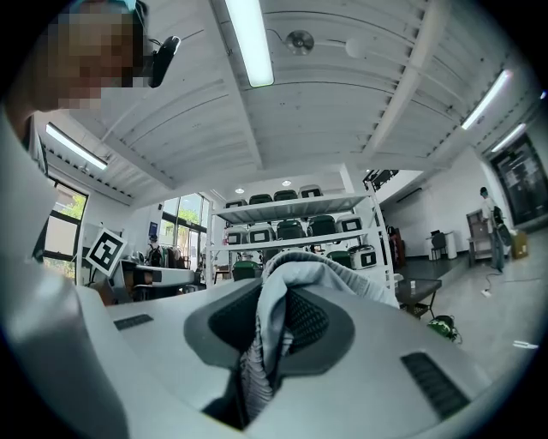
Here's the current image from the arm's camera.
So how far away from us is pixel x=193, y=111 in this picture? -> 1.12 meters
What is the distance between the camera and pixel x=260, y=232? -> 1.50 meters
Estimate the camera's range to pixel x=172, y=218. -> 4.42 meters
